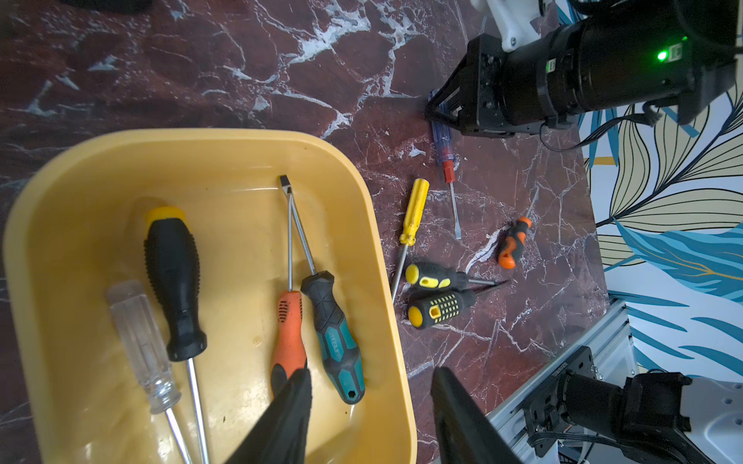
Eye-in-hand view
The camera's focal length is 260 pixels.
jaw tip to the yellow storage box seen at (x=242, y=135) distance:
5in.
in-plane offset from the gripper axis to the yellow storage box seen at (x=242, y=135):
Left: 3in and up: 3in.
